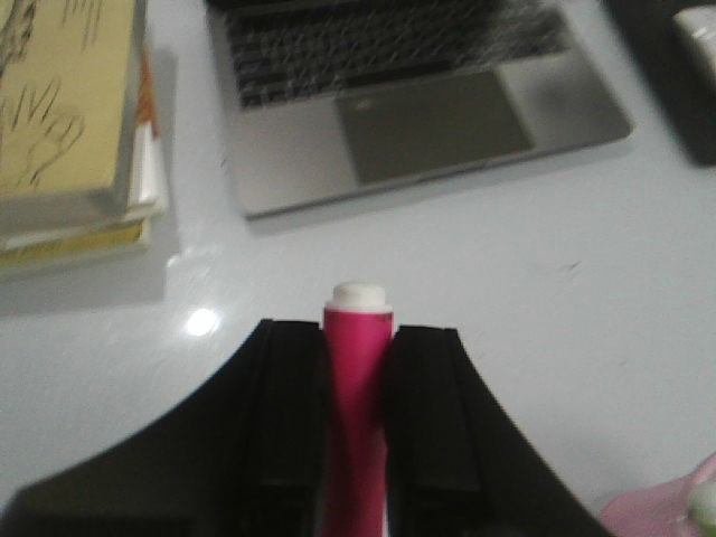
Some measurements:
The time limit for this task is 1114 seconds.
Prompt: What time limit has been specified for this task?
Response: The specified time limit is 1114 seconds.

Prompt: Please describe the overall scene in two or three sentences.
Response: The photo looks down on a pale, glossy surface with an open laptop and a stack of books towards the top. In the foreground, a bright pink, pen-like object with a white end is positioned between two dark gripper fingers. Part of a pink object is visible in the lower right corner, and a dark object lies in the upper right.

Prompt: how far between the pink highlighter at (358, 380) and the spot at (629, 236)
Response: 0.34 m.

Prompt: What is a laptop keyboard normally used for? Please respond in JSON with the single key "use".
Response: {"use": "typing text and entering commands into a computer"}

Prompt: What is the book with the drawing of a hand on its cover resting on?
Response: It is resting on top of other books.

